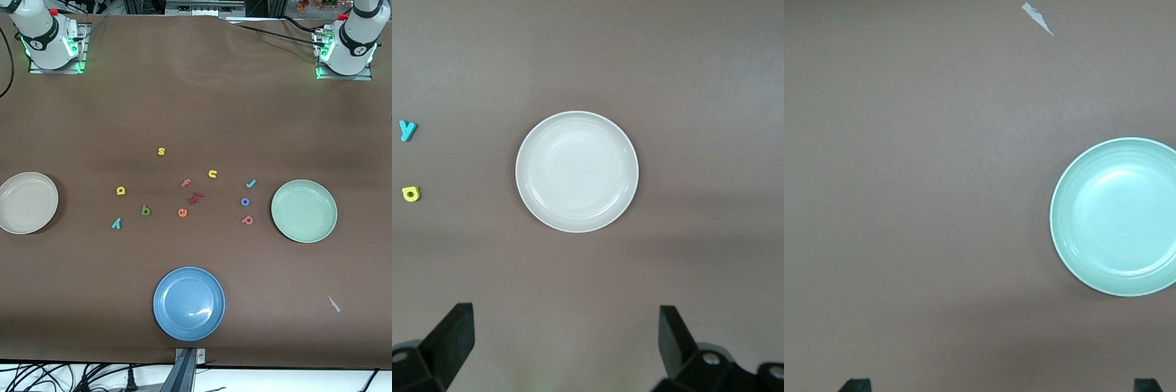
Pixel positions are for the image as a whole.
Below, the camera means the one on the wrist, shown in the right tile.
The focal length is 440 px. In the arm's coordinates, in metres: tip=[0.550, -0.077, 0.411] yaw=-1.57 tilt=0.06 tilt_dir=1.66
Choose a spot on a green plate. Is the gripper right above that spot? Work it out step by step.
Green plate: at (1130, 217)
Spot straight below the gripper: (1042, 238)
Offset right in the picture ≈ 0.113 m
Offset up in the picture ≈ 0.027 m
Picture right, in the arm's axes = (cos(yaw), sin(yaw)) = (cos(-1.57), sin(-1.57)) = (0.001, -1.000)
Picture up, in the arm's axes = (-sin(yaw), cos(yaw)) = (1.000, 0.001)
Move = offset right × picture right + offset up × picture up = 0.113 × (0.001, -1.000) + 0.027 × (1.000, 0.001) = (0.027, -0.113) m
Target = tip + move = (0.550, -0.077) + (0.027, -0.113) = (0.577, -0.190) m
Length of the move = √(0.027² + (-0.113)²) = 0.116 m
Lined up (within 0.02 m)? 0.116 ≥ 0.02, so no
